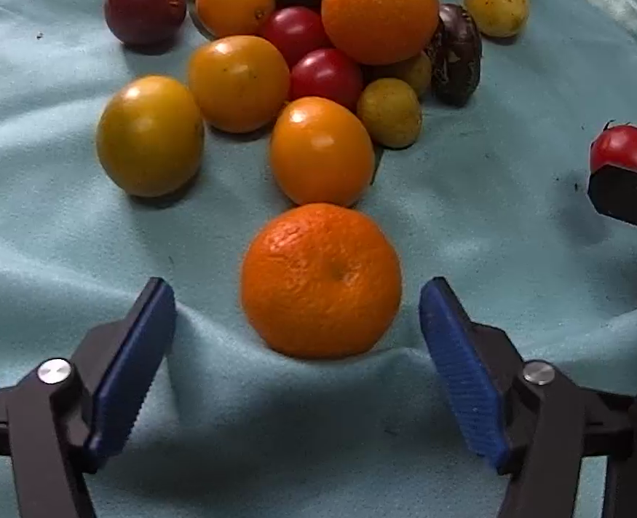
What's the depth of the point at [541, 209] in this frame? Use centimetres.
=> 16.6
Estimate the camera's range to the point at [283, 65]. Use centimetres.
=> 15.5
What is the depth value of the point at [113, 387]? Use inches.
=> 3.0
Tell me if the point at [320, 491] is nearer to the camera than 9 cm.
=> No.
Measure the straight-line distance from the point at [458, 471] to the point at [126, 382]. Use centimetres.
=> 8.9
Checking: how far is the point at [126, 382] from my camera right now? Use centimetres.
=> 8.3
